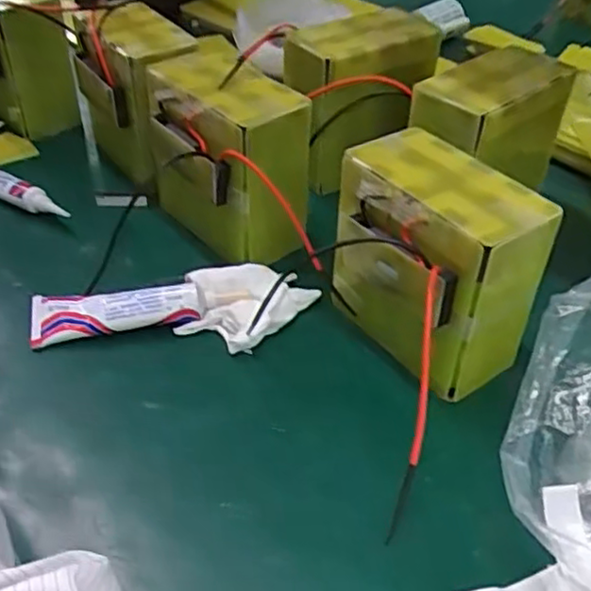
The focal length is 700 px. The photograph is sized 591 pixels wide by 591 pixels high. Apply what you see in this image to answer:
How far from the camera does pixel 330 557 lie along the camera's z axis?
41.7 centimetres

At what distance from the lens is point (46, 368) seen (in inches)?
20.25

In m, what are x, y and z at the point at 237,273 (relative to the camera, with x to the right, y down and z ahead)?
(-0.047, -0.018, 0.560)

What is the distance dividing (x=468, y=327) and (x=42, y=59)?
52.4 centimetres

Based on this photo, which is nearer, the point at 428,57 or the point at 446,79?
the point at 446,79

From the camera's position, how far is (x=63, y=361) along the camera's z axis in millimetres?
521

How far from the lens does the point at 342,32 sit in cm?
63.0

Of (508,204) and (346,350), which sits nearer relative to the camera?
(508,204)

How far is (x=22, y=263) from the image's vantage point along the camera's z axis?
1.944 ft

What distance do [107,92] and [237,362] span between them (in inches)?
11.51

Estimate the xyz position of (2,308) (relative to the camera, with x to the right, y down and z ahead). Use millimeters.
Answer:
(-237, 10, 555)

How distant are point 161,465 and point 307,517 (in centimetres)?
10.5

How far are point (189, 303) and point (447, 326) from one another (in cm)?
19.9

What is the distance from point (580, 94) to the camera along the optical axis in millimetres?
836

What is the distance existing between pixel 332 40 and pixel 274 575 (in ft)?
1.491

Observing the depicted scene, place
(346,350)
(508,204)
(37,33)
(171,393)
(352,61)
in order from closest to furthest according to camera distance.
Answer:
(508,204) < (171,393) < (346,350) < (352,61) < (37,33)

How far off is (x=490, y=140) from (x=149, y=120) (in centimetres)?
28.6

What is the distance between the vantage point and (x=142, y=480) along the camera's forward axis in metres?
0.455

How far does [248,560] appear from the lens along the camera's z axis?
41.8cm

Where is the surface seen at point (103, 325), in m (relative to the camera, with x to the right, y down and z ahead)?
(-0.150, 0.023, 0.537)

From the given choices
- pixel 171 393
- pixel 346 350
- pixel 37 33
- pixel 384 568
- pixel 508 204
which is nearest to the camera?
pixel 384 568

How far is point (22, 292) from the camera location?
1.866 feet
